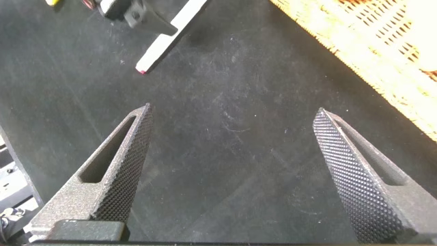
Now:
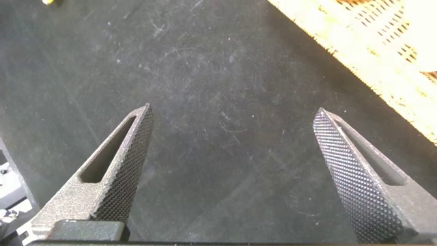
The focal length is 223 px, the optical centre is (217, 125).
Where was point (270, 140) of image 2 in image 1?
[273, 139]
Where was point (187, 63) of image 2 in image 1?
[190, 64]
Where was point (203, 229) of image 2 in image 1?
[206, 228]
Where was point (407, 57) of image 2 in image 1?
[410, 56]
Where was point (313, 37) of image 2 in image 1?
[315, 36]
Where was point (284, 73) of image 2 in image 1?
[286, 73]
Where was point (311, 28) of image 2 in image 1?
[313, 27]
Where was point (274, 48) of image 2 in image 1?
[276, 47]
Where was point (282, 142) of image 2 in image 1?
[284, 141]
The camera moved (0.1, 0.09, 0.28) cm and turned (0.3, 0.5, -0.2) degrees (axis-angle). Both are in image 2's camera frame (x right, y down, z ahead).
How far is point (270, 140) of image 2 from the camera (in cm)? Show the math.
In image 1: (273, 139)
Lens distortion: small
Without the rotation = (273, 139) rotated by (-0.3, -0.5, 0.2) degrees = (271, 140)
Shift in x = 271 − 270 = 1 px, too small to triangulate
Depth ≈ 26.8 cm
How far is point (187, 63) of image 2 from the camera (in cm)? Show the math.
In image 1: (190, 64)
Lens distortion: small
Without the rotation = (190, 64) rotated by (-0.3, -0.5, 0.2) degrees = (188, 65)
Shift in y = 65 − 63 = 2 px, too small to triangulate
Depth ≈ 30.4 cm
